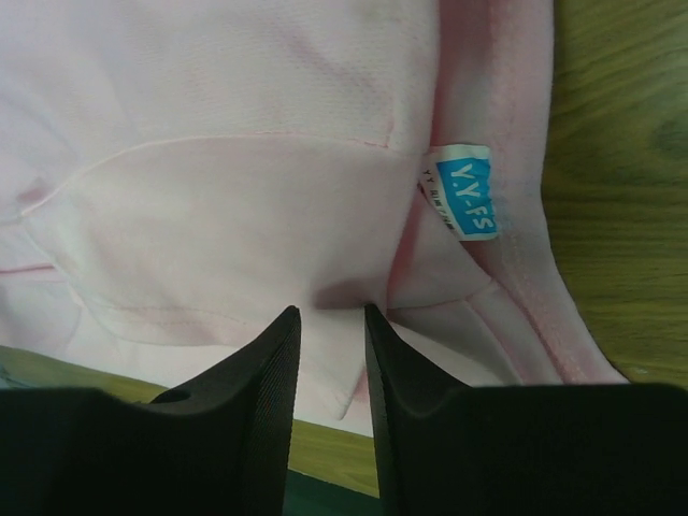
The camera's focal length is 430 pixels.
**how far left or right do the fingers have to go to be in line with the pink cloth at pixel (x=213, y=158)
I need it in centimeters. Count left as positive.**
+3.8

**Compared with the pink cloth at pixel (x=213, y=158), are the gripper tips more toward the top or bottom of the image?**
bottom

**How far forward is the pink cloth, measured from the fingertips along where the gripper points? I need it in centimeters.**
3.5

